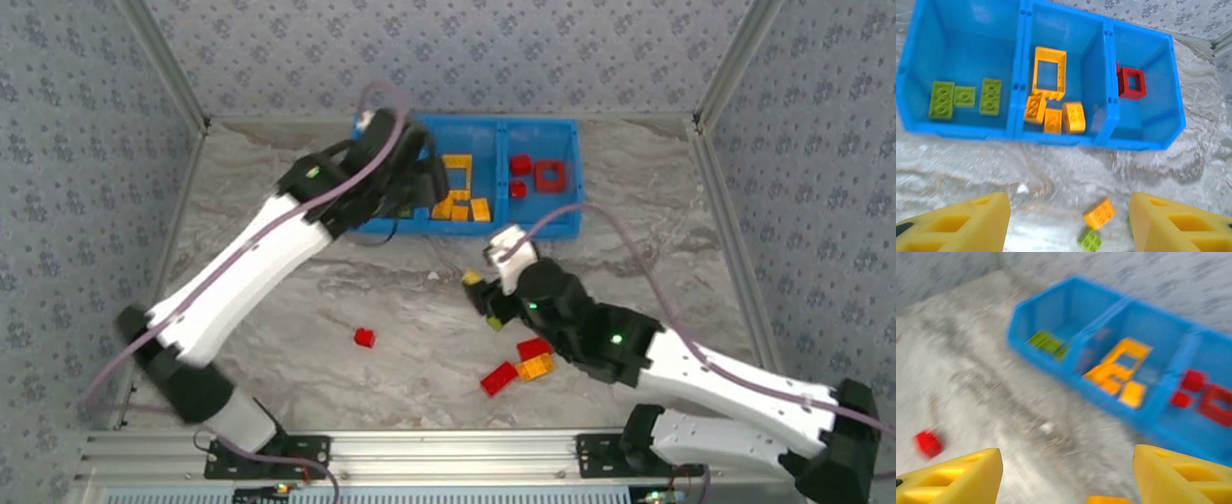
Can you tell me which is farther away, the orange brick @ (x=1100, y=214) or the blue tray @ (x=1018, y=79)? Answer in a sentence.
=> I think the orange brick.
How far from the camera would you say the green brick @ (x=1090, y=240) is? Roughly is fine. Tell me briefly.
=> Somewhere near 36 cm.
Depth of the surface at (x=1056, y=161) minus depth of the surface at (x=1020, y=41)? Roughly is fine. Tell me briefly.
=> Approximately 8 cm.
Q: distance between the blue tray @ (x=1018, y=79) and the orange brick @ (x=1100, y=214)? Roughly is fine. Answer in a sentence.
=> I'd say 28 cm.
At what distance from the camera does the surface at (x=1088, y=63) appear? Roughly is fine. Answer in a sentence.
=> The surface at (x=1088, y=63) sits about 44 cm away.
Need depth of the surface at (x=1064, y=151) from the camera. Roughly is fine. Answer in a sentence.
=> It's roughly 41 cm from the lens.
Quick one: depth of the surface at (x=1163, y=117)? Roughly is fine. Tell me briefly.
=> Roughly 42 cm from the viewpoint.
Estimate the distance between the camera and the surface at (x=1020, y=101). Roughly is fine. Tell me briefly.
=> Approximately 29 cm.
